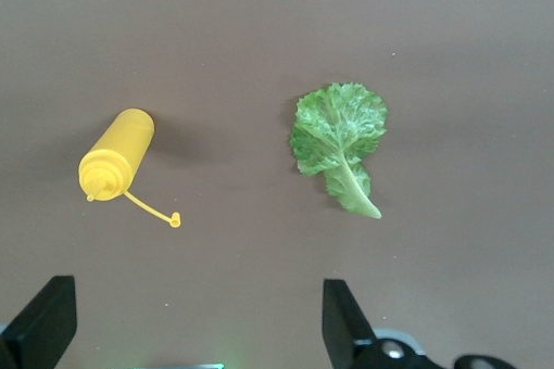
Would pushing the lettuce leaf away from the yellow squeeze bottle near <109, 166> send it rightward in this image? -> yes
Suppose the lettuce leaf gets towed away from the yellow squeeze bottle near <109, 166>. Which side of the lettuce leaf is at the front, left or right? -> right
